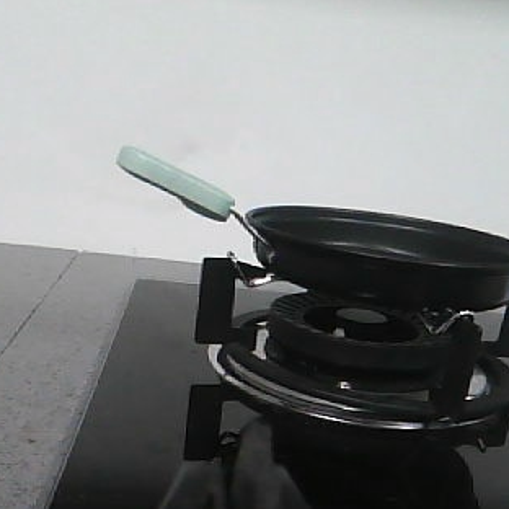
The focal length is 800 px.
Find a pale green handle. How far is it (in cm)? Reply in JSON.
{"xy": [198, 194], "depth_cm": 38.1}
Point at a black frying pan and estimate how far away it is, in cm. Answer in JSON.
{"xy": [367, 269], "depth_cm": 38.3}
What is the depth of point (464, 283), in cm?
38.9
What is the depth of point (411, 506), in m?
0.33
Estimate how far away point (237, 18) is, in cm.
66.6
